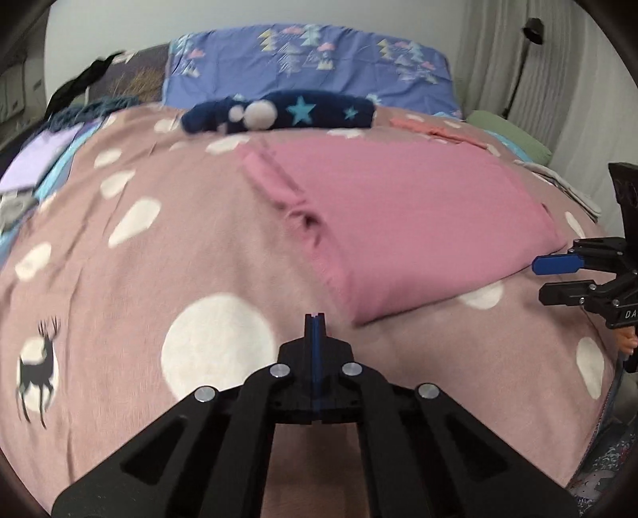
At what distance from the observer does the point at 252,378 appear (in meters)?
0.074

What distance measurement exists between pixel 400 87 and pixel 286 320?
4.197ft

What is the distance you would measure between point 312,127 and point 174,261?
37.9 cm

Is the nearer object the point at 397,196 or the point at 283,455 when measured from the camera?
the point at 283,455

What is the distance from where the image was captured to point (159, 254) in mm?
169

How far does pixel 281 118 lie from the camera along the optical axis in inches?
15.92

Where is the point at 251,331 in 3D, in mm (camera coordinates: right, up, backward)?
(-36, -40, -130)

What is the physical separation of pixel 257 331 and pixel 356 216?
12.4 cm

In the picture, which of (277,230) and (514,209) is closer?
(277,230)

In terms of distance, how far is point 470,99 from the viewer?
1143mm

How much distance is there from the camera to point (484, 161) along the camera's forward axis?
1.177ft

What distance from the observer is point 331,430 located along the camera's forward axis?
9.7 centimetres

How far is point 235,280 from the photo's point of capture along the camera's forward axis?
0.506ft

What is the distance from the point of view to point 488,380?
113 millimetres

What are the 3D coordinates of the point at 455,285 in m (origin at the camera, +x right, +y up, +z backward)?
(0.103, -0.020, -0.160)

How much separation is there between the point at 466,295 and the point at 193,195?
10.52 inches

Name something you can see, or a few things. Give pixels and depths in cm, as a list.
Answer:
- blue tree-print cover [311,64]: 83.6 cm

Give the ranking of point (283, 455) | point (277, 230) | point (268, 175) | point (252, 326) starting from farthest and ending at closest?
point (268, 175)
point (277, 230)
point (252, 326)
point (283, 455)
